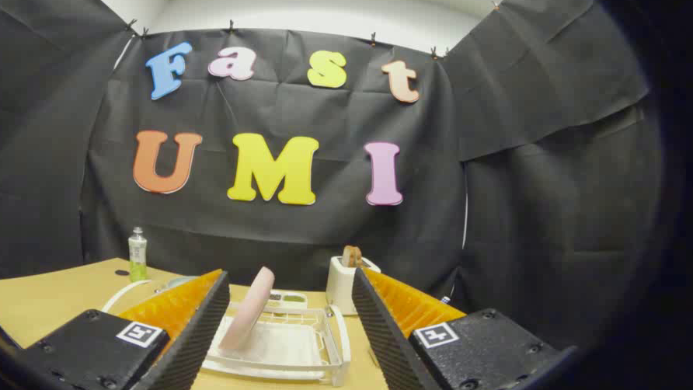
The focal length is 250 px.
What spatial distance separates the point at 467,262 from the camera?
102.2 cm

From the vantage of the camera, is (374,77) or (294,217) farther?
(374,77)

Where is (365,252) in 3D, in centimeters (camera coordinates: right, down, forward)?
(8.4, 26.7, 100.3)

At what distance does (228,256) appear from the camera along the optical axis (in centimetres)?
84.6

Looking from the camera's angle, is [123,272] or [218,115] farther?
[218,115]

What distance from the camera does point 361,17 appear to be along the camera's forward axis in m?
1.19

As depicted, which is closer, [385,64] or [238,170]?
[238,170]

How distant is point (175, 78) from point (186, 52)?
0.19 m

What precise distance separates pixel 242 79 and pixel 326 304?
3.484ft

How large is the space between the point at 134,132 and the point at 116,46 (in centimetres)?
61.9

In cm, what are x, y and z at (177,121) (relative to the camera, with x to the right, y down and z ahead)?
(-69.0, -34.7, 82.2)

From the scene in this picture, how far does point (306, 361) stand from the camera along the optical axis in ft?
1.16

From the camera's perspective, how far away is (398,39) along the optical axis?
120.7 cm

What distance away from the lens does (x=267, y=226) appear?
903 mm

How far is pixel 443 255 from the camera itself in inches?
41.79

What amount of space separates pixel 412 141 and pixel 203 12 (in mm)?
1573

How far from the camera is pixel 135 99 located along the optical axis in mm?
746

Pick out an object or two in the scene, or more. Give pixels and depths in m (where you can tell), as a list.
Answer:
- white dish rack (327, 355): 0.391 m
- pink plate (252, 307)
- white basket (290, 345): 0.406 m
- wooden table (40, 301)
- bread slice (351, 255): 0.730 m
- small green-tinted bottle (137, 254): 0.519 m
